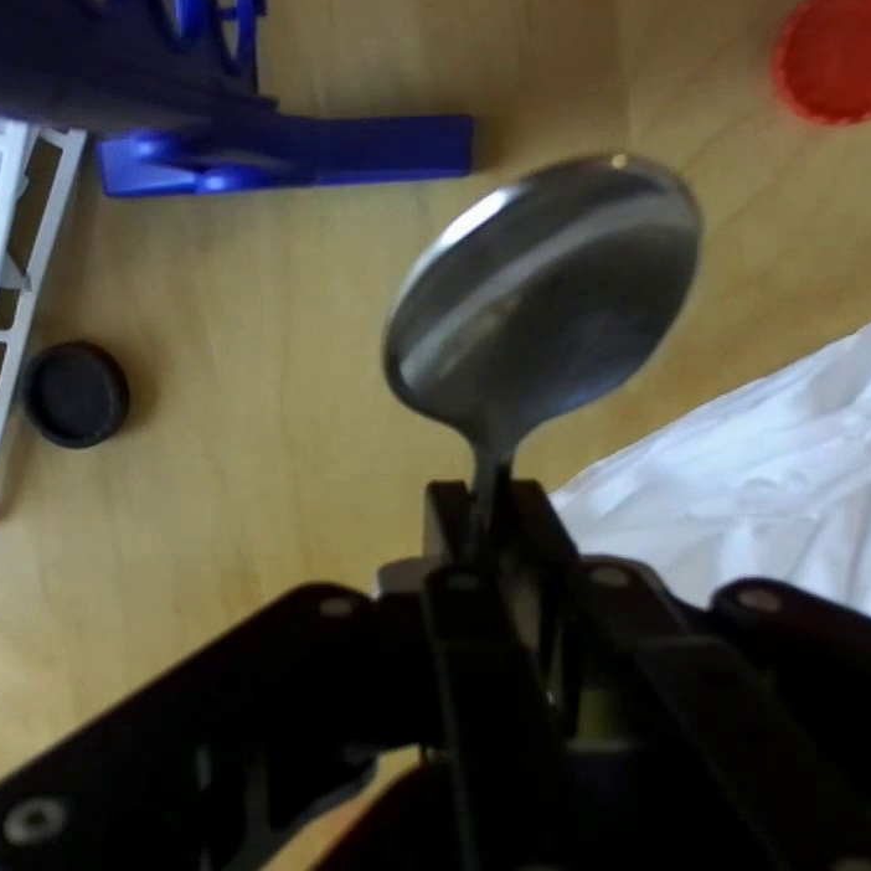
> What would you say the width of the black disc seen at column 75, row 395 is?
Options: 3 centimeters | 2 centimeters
3 centimeters
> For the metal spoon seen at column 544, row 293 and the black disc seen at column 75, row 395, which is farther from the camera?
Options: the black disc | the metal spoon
the black disc
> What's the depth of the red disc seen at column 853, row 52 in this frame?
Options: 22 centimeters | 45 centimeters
22 centimeters
